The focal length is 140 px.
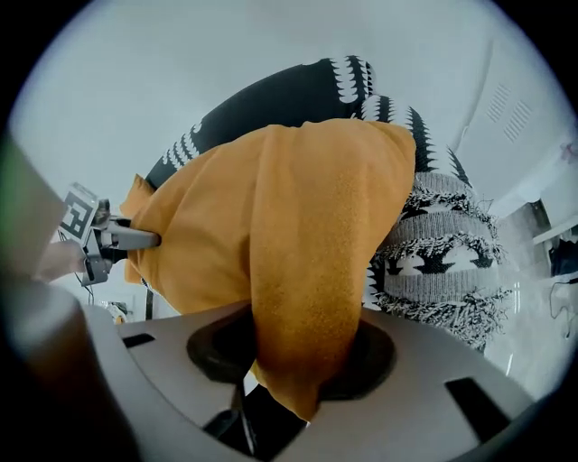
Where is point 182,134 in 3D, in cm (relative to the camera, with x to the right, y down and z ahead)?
(-42.0, -37.8, 38.2)

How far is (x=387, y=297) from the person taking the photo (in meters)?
0.171

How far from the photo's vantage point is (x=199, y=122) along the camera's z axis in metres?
0.344

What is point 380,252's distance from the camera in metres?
0.203

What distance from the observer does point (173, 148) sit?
1.340ft

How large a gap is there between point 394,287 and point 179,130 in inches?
30.94

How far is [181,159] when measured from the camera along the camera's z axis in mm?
435

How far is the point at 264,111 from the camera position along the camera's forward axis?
300 mm

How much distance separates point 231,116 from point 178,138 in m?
0.291

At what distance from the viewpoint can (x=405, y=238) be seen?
143 millimetres

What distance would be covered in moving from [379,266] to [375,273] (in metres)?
0.020

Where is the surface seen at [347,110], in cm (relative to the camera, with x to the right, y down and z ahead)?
(14.3, -30.5, 26.2)

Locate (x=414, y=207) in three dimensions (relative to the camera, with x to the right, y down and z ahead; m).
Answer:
(0.156, -0.030, 0.135)

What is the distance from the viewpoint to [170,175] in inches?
19.83

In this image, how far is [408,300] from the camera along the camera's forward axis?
0.127 meters
